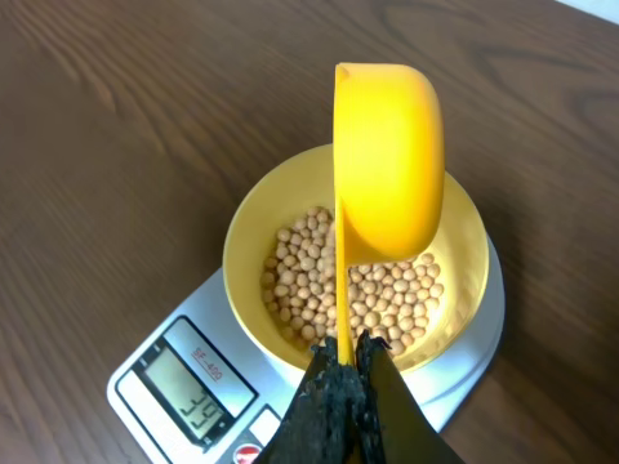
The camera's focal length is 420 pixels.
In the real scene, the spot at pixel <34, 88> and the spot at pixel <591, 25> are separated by 506 millimeters, point to point.
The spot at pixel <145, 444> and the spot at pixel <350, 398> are 195 millimeters apart.
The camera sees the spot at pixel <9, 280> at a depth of 301 millimeters.
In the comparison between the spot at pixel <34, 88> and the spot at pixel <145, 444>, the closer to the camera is the spot at pixel <145, 444>.
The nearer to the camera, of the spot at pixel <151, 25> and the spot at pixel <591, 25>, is the spot at pixel <591, 25>.
